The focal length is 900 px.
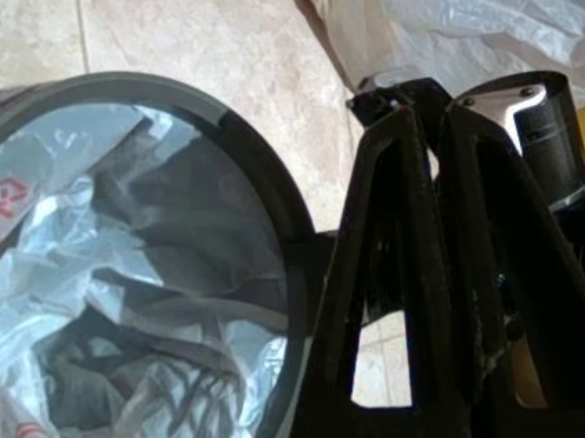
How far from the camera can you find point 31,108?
443mm

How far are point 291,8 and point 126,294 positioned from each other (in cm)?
48.1

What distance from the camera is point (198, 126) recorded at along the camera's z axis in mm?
506

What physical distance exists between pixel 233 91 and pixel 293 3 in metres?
0.131

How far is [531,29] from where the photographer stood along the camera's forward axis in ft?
2.794

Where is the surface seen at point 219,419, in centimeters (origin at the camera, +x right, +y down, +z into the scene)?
(-4.1, 11.5, 52.7)

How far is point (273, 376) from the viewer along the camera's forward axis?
0.545 meters

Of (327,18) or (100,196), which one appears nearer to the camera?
(100,196)

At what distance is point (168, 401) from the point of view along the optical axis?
0.530m

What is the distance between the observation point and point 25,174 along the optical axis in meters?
0.458

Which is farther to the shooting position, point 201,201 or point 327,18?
point 327,18

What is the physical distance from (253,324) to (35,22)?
0.370 meters

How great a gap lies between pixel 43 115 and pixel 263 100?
1.527ft

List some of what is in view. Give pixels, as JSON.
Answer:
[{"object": "new bag", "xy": [18, 321]}]

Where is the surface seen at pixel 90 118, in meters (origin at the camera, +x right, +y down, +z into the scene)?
(-0.104, -0.053, 0.473)

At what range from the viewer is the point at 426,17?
34.52 inches

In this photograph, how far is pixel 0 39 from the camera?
0.742 metres

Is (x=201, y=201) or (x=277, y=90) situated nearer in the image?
(x=201, y=201)
